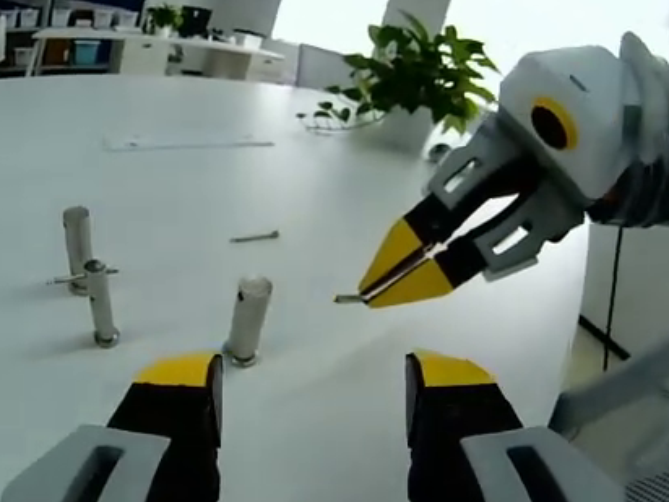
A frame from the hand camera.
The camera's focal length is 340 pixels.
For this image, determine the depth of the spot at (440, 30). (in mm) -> about 2190 mm
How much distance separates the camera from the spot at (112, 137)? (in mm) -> about 421 mm
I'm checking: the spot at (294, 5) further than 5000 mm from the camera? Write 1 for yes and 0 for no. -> 0
